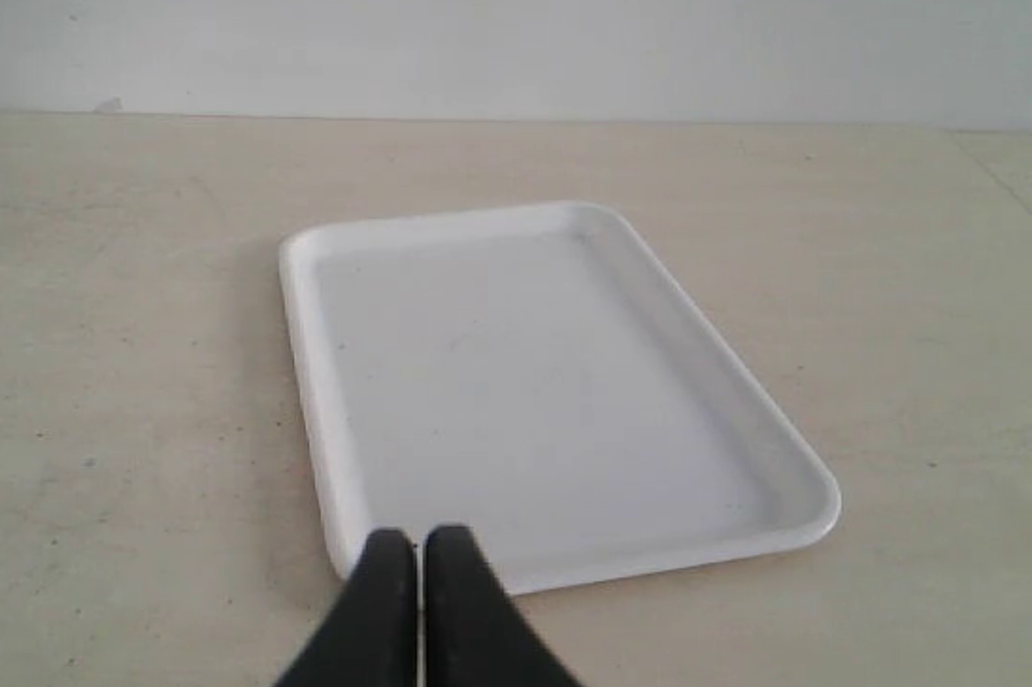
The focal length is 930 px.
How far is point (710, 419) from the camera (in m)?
0.411
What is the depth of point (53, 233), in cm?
53.7
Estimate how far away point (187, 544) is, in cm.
34.8
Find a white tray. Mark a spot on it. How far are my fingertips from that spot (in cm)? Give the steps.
Where the fingertips would meet: at (421, 588), depth ~ 12.0 cm
White tray: at (514, 380), depth ~ 43.1 cm
Forward = object depth - fingertip depth = 43.1 - 12.0 = 31.1 cm
Right of the fingertips ~ 4.2 cm
Down from the fingertips ~ -1.4 cm
Straight-line distance = sqrt(forward**2 + right**2 + down**2) = sqrt(31.1**2 + 4.2**2 + (-1.4)**2) = 31.4 cm
